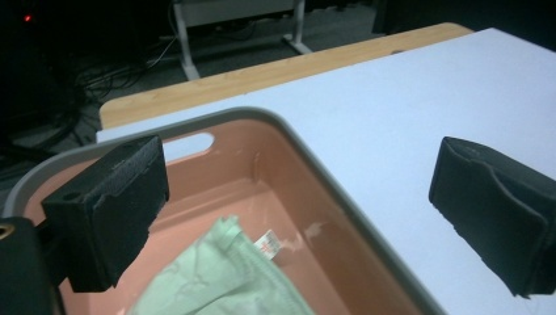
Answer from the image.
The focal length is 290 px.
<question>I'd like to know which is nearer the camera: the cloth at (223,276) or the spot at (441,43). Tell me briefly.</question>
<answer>Closer: the cloth at (223,276)</answer>
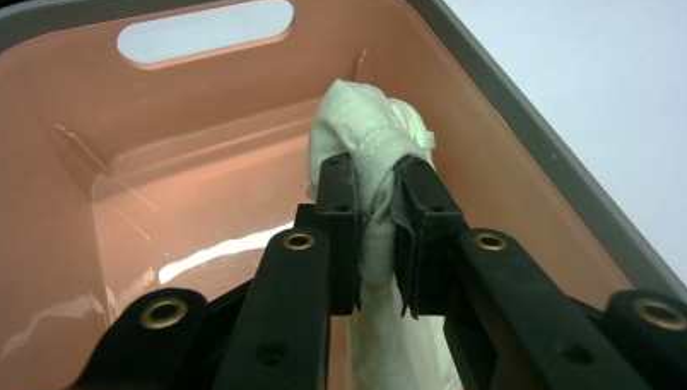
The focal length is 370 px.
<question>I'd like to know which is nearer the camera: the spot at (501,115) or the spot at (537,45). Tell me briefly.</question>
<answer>Closer: the spot at (501,115)</answer>
